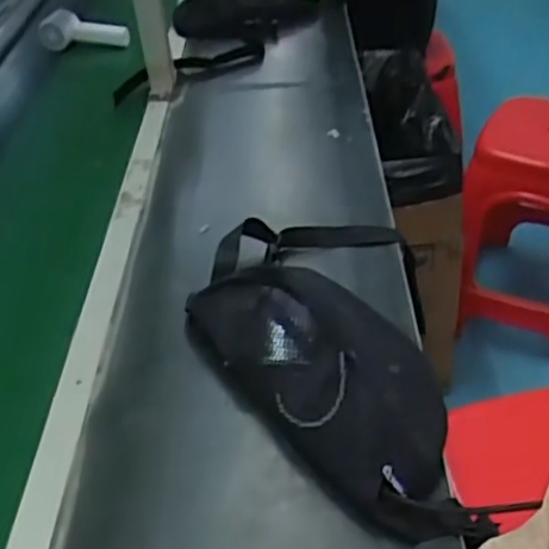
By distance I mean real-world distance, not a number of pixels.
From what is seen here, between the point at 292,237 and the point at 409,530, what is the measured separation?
368 mm

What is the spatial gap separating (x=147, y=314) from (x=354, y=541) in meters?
0.323

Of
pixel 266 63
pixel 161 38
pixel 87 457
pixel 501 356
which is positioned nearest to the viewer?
pixel 87 457

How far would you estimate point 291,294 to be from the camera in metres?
0.635

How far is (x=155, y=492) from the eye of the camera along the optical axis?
569 mm

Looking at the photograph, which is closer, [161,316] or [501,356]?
[161,316]

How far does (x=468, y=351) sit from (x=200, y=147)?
858mm

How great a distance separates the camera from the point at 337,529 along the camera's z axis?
54.4 centimetres

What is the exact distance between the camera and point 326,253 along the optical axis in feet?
2.676

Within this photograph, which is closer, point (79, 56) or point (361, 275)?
point (361, 275)

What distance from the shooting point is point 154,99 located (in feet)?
3.683

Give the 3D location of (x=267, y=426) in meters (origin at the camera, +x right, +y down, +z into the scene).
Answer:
(-0.006, 0.132, 0.627)

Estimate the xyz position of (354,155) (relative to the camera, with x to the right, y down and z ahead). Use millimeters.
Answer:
(115, -172, 1039)

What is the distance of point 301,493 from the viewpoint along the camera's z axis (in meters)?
0.572

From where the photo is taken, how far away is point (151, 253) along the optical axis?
824 mm

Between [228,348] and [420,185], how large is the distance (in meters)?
0.658

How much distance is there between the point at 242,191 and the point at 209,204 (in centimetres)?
5.1

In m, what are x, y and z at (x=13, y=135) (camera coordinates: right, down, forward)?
(-0.482, -0.258, 1.349)

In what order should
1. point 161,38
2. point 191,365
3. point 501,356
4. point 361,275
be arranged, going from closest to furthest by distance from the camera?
point 191,365
point 361,275
point 161,38
point 501,356

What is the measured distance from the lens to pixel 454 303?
55.44 inches

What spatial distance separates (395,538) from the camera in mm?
536

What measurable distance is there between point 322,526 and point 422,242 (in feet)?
2.721

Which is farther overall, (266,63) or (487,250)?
(487,250)
